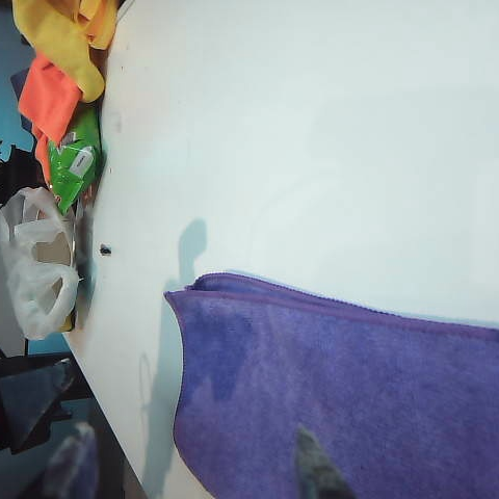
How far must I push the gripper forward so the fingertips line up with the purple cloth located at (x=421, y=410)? 6.4 centimeters.
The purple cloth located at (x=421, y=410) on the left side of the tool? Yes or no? No.
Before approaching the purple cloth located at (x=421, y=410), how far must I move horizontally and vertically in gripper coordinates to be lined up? 7.7 centimeters to the right; 6.8 centimeters down.
